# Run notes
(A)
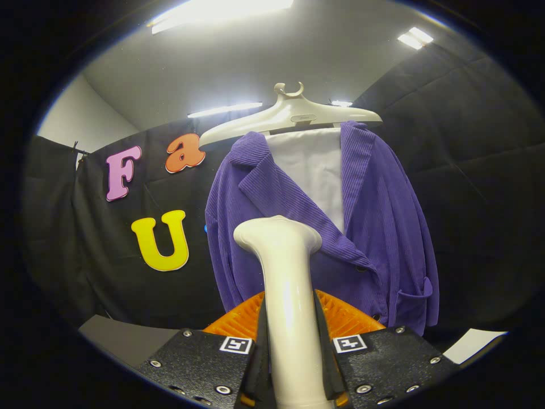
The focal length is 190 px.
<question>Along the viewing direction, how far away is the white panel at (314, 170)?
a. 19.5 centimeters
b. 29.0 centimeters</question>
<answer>b</answer>
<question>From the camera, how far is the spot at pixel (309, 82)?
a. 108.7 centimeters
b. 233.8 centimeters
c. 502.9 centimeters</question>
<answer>b</answer>
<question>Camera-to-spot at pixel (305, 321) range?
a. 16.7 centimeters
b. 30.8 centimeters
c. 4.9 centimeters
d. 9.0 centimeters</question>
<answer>d</answer>
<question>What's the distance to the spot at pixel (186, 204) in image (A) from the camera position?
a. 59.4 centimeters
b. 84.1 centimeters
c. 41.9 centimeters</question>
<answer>b</answer>
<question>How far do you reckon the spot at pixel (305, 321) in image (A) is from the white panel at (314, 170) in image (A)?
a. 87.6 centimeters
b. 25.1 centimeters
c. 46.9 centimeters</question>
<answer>b</answer>
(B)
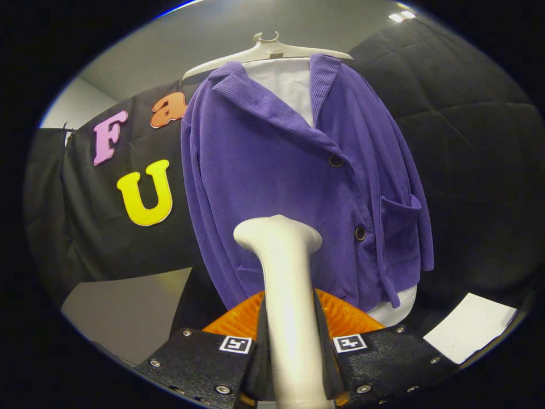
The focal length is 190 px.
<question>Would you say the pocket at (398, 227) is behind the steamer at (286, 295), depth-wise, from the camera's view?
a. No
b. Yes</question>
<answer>b</answer>
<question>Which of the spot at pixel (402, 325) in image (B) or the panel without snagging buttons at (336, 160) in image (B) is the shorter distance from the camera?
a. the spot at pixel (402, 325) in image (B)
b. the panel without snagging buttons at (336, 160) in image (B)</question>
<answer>a</answer>
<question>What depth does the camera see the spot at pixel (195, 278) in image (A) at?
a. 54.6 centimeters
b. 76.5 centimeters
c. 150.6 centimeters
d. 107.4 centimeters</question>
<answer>b</answer>
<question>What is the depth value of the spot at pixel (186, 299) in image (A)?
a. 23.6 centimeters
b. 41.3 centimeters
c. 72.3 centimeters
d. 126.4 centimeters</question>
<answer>c</answer>
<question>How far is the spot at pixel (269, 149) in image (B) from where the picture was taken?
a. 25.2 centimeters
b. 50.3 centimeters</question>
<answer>a</answer>
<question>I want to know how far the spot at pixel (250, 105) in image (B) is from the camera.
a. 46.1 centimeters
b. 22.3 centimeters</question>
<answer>b</answer>
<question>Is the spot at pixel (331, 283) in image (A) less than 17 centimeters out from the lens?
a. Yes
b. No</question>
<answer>b</answer>
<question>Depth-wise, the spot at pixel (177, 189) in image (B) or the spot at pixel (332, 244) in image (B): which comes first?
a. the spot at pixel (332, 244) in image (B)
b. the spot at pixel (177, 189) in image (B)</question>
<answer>a</answer>
